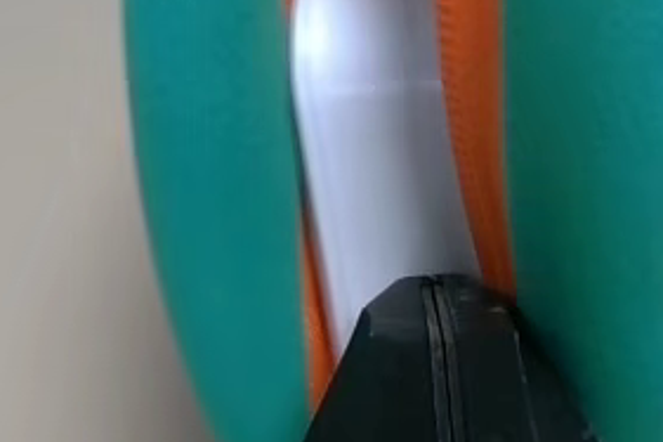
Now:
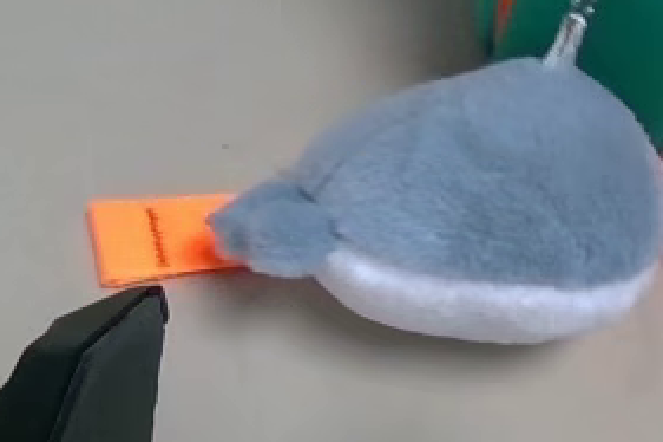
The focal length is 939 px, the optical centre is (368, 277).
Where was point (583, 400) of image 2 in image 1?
out of view
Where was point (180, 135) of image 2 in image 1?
out of view
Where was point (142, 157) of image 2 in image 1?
out of view
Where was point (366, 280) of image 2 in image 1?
out of view
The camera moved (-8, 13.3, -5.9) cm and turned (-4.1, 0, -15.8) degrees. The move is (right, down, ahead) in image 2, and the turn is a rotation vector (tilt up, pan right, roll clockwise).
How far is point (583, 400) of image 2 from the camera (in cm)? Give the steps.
Match in image 1: out of view, so can't triangulate
Depth by eye ≈ 24.0 cm
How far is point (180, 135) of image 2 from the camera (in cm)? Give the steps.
Match in image 1: out of view, so can't triangulate
Depth by eye ≈ 26.1 cm
